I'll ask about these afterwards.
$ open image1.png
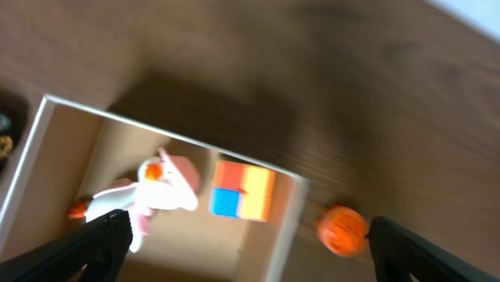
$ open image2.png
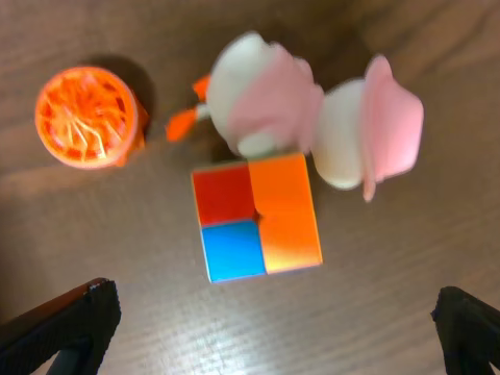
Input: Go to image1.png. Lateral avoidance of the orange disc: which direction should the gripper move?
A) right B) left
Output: B
